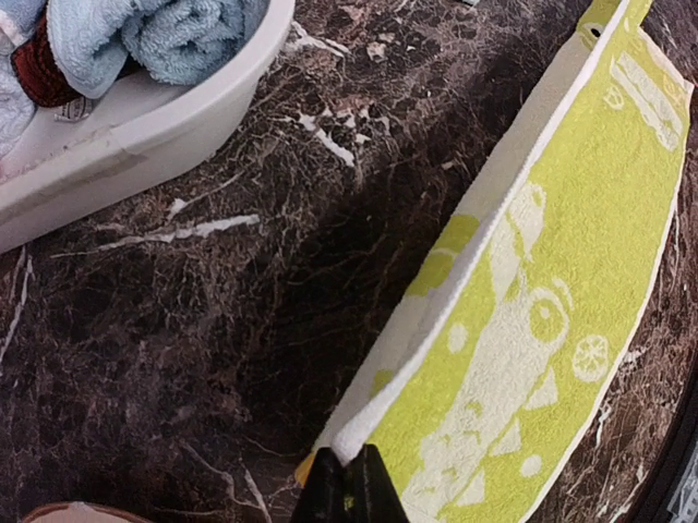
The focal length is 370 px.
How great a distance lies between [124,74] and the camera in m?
0.17

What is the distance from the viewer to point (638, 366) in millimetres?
189

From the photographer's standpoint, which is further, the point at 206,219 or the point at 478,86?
the point at 478,86

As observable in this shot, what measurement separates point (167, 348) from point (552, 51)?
31.9cm

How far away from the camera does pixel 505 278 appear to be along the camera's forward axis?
0.573 feet

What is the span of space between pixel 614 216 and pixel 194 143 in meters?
0.24

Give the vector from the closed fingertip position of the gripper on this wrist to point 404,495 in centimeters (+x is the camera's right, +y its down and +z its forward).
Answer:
(2.9, 5.9, 6.4)

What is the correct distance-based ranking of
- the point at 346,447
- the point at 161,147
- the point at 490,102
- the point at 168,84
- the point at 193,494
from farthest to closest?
1. the point at 490,102
2. the point at 168,84
3. the point at 193,494
4. the point at 161,147
5. the point at 346,447

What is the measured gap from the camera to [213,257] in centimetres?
16.9

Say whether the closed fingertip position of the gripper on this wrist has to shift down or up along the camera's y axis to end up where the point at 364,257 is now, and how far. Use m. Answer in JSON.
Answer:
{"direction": "up", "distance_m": 0.056}

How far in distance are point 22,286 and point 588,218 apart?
32.9 centimetres

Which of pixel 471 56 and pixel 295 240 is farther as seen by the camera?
pixel 471 56

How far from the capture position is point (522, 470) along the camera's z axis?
0.17 meters

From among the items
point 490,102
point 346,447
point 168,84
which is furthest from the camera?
point 490,102

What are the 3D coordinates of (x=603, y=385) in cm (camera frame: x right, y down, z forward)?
(16.1, 7.5, 18.1)

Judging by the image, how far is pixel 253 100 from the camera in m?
0.18

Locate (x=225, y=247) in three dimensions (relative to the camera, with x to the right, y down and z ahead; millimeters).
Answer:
(-54, -7, 170)

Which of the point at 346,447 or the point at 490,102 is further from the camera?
the point at 490,102

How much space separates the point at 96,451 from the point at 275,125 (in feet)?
0.63

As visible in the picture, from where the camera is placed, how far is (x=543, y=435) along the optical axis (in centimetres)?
17.0

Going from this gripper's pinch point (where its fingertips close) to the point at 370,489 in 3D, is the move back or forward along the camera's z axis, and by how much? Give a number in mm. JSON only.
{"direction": "back", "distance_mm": 24}

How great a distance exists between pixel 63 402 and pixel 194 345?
0.08 meters

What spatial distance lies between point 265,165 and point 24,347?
0.17 meters

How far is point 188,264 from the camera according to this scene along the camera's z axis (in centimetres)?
16.7

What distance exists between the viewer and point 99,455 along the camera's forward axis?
0.477 ft

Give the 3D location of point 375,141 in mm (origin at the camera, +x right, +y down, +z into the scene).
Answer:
(19, -63, 188)

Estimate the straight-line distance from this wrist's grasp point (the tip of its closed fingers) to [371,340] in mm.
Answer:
82
